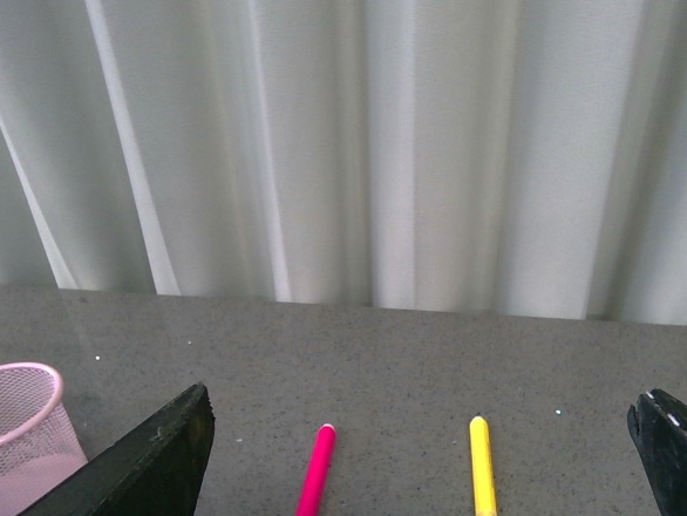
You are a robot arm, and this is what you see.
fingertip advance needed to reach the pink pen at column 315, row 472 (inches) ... 9.1
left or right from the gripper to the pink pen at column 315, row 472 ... left
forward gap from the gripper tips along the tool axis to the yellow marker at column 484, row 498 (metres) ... 0.207
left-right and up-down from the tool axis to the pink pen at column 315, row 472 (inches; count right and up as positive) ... [-2.3, -11.0]
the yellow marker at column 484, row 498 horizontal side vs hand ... right
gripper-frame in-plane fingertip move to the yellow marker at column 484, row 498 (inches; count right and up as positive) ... [3.2, -11.2]
